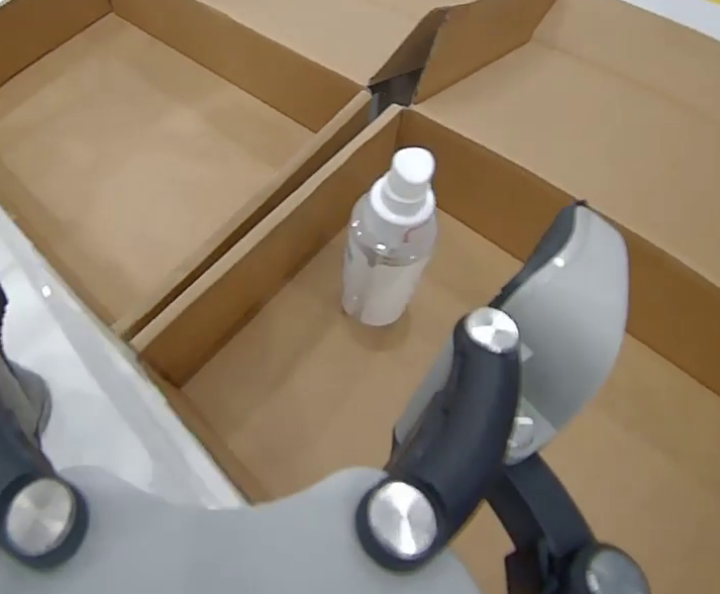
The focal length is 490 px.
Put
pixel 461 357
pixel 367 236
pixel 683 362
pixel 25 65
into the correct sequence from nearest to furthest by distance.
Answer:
1. pixel 461 357
2. pixel 367 236
3. pixel 683 362
4. pixel 25 65

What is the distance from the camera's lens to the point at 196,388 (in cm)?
28.8

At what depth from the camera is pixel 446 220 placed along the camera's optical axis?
0.340 meters

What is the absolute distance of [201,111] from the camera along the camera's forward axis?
0.363 metres

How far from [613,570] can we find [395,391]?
21.3 centimetres

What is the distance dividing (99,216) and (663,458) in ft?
1.209

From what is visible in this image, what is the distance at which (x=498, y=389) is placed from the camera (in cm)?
8.8

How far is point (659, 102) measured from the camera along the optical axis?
387 millimetres

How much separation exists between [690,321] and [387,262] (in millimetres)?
168

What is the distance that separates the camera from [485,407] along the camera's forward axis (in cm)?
8.6

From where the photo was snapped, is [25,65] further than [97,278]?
Yes

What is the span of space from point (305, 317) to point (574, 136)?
0.201 meters

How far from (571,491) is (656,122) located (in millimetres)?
249

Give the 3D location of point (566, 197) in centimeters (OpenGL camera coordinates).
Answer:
(10.8, 5.3, -27.7)

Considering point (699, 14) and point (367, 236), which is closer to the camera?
point (367, 236)

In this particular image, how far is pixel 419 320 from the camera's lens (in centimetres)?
31.4

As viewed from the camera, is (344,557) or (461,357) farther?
(461,357)

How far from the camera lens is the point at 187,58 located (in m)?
0.385

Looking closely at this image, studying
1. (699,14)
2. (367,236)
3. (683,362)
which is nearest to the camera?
(367,236)

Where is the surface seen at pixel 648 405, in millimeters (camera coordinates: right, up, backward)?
(151, -56, -306)

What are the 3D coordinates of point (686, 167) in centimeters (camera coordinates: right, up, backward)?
(20.0, 8.0, -32.7)

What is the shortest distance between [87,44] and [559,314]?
48.0 centimetres

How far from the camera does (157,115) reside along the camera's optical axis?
14.14 inches
